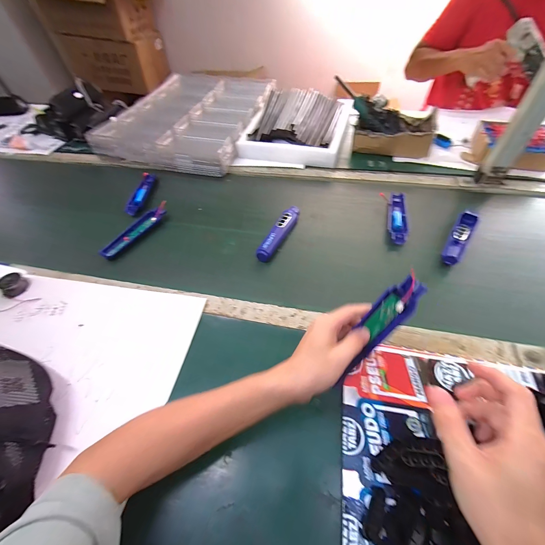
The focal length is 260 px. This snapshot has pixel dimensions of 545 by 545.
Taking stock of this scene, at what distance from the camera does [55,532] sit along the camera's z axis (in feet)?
0.71

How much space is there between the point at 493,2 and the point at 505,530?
126.9 centimetres

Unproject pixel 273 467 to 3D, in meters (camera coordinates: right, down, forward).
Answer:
(0.001, 0.246, 0.329)

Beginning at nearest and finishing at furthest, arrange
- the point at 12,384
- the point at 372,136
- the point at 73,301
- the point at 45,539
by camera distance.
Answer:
the point at 45,539
the point at 12,384
the point at 73,301
the point at 372,136

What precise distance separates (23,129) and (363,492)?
1529 mm

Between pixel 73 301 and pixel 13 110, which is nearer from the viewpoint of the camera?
pixel 73 301

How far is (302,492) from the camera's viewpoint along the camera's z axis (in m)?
0.31

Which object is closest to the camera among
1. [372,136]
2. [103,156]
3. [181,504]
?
[181,504]

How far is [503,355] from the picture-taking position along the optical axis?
39.0 cm

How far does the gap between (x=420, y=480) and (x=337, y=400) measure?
0.12 metres

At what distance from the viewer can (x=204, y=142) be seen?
843 mm

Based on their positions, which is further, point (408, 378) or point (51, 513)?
point (408, 378)

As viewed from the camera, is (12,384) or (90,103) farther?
(90,103)

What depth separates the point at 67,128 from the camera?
0.85m

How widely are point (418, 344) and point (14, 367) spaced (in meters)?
0.60

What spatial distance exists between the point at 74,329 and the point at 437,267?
2.246 ft

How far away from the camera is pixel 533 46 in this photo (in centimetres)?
69.8

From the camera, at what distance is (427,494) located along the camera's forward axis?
11.27 inches

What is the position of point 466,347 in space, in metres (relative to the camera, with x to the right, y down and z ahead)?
(0.298, 0.116, 0.402)

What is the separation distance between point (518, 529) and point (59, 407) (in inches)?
20.75

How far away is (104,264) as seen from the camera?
57.7 cm

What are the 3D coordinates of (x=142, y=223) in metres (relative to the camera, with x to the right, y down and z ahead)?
(-0.303, -0.114, 0.606)

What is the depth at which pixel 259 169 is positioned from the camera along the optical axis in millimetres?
739
